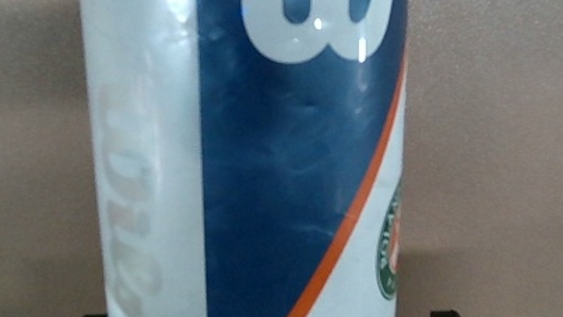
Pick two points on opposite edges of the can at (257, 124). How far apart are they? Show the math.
True size ≈ 6.6 cm
Edge pixels: (91, 124), (403, 124)
Size in pixels = 403 - 91 = 312 px
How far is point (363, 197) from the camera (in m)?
0.11
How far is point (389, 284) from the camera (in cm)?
12.3
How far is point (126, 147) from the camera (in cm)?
10.9
